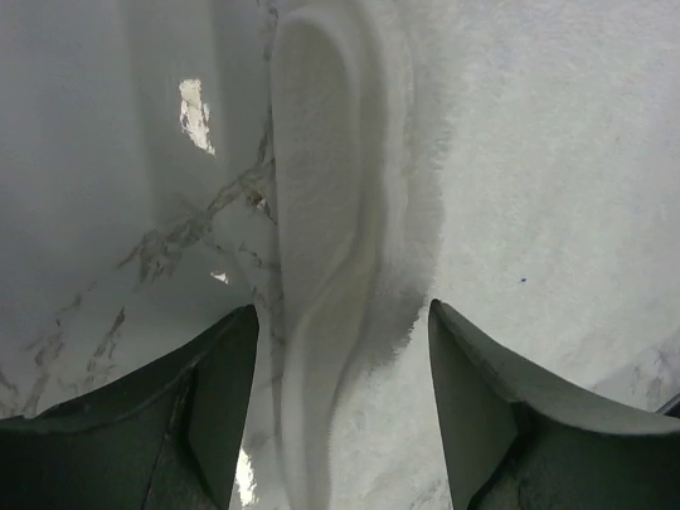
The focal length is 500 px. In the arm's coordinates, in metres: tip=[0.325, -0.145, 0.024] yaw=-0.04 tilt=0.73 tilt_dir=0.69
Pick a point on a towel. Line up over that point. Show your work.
Towel: at (506, 130)
Going straight down, the gripper lands at: (329, 306)
Gap right in the image ≈ 0.074 m
Gap up in the image ≈ 0.046 m
Image right, in the arm's axes = (cos(yaw), sin(yaw)) = (cos(-0.04), sin(-0.04)) = (0.999, -0.040)
Image up, in the arm's axes = (-sin(yaw), cos(yaw)) = (0.040, 0.999)
Move = gap right × image right + gap up × image up = 0.074 × (0.999, -0.040) + 0.046 × (0.040, 0.999) = (0.076, 0.043) m
Goal = tip + move = (0.325, -0.145) + (0.076, 0.043) = (0.401, -0.102) m
Distance to move = √(0.076² + 0.043²) = 0.087 m
Lined up before the move (within 0.02 m)? 0.087 ≥ 0.02, so no
